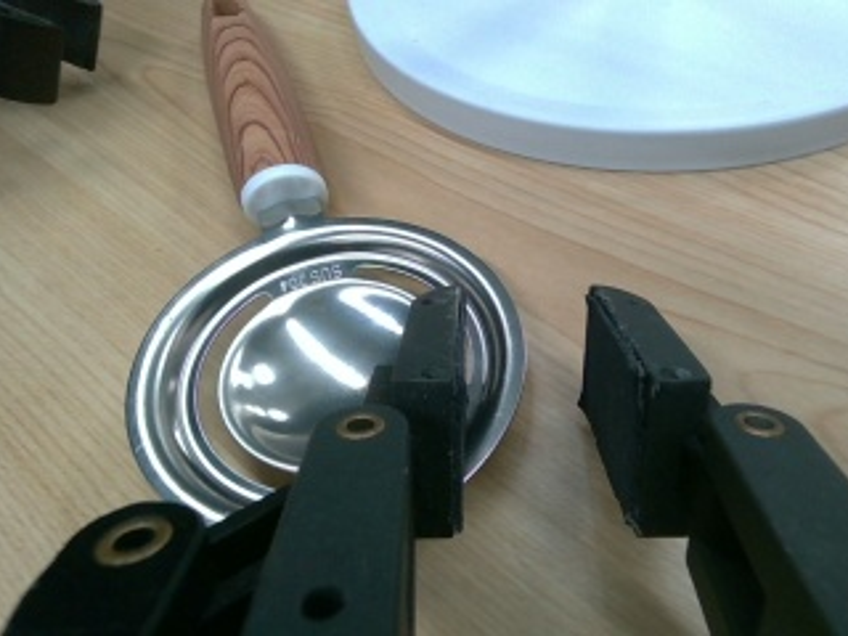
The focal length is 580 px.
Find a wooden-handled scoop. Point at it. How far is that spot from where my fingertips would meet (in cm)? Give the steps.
Where the fingertips would meet: pixel (539, 351), depth ≈ 11.2 cm
Wooden-handled scoop: pixel (266, 141), depth ≈ 13.7 cm
Ahead = object depth - fingertip depth = 13.7 - 11.2 = 2.5 cm
Right of the fingertips ≈ -6.3 cm
Down from the fingertips ≈ -4.9 cm
Distance = √(ahead² + right² + down²) = √(2.5² + (-6.3)² + (-4.9)²) = 8.4 cm
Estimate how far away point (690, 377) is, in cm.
7.0
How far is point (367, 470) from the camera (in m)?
0.061
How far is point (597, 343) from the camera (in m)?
0.088
